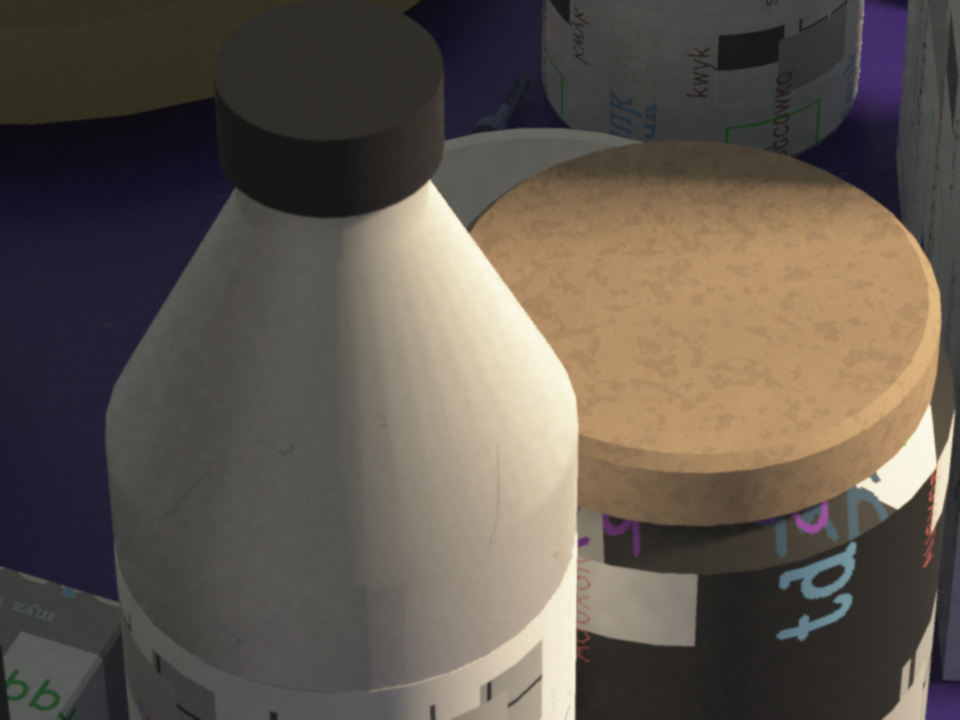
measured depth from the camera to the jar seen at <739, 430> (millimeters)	623
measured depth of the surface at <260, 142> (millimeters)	533
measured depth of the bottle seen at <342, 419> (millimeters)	551
